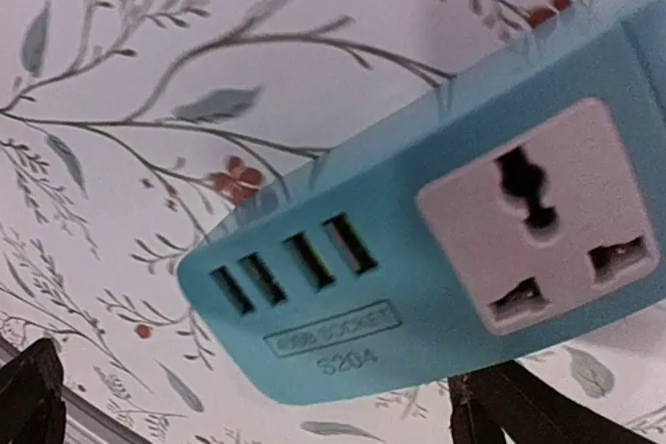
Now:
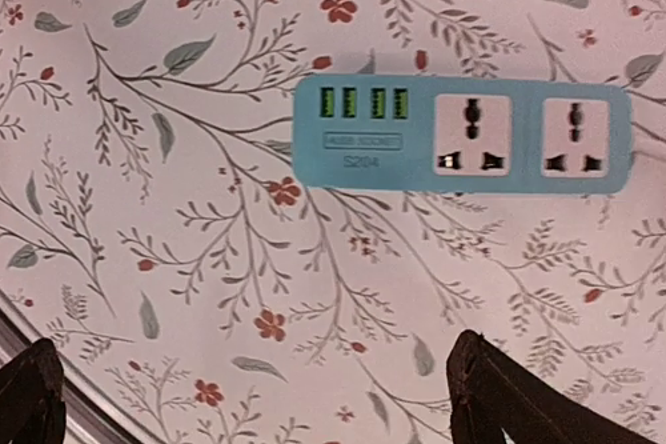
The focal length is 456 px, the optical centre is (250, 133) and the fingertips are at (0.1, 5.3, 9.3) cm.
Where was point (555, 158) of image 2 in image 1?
out of view
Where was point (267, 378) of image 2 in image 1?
[353, 439]
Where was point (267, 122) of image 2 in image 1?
[159, 80]
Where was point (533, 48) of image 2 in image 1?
out of view
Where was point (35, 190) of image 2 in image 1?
[16, 272]
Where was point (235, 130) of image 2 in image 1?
[129, 115]
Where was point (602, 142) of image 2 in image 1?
out of view
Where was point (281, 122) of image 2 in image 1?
[180, 62]
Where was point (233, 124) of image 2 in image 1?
[124, 108]
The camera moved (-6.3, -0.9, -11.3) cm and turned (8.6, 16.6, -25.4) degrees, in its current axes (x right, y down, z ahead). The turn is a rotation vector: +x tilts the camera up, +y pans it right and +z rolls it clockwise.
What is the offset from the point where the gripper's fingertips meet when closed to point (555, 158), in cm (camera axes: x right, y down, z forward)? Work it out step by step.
Same point in image 1: out of view, so can't triangulate
Depth by eye ≈ 16.5 cm
Right of the camera ≈ 13.1 cm
Down from the camera ≈ 1.1 cm
Offset = (right, down, depth) - fingertips = (13.1, 1.1, 16.5) - (0.1, 5.3, 9.3) = (13.0, -4.2, 7.2) cm
If I closed now, would that point be between the fingertips? no
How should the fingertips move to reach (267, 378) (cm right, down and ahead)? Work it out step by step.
Same point in image 1: (353, 439)
Lens distortion: significant, but it mostly cancels in the depth
With the camera's turn undone = (353, 439) rotated by (-8.6, -16.6, 25.4) degrees = (49, 544)
Parallax in x = 49 - 267 = -218 px
Pixels from centre = 49 - 250 = -201 px
Depth = (focal length · move right - pixels from centre · move ahead) / parallax = (456 · (-6.3) - (-201) · (-11.3)) / (-218) = (-2872.8 - 2271.3) / (-218) = -5144.1 / (-218) = 23.6 cm
Right of the camera ≈ 1.0 cm
Down from the camera ≈ 14.0 cm
Offset = (right, down, depth) - fingertips = (1.0, 14.0, 23.6) - (0.1, 5.3, 9.3) = (0.9, 8.7, 14.3) cm
If I closed now, would that point be between the fingertips? no
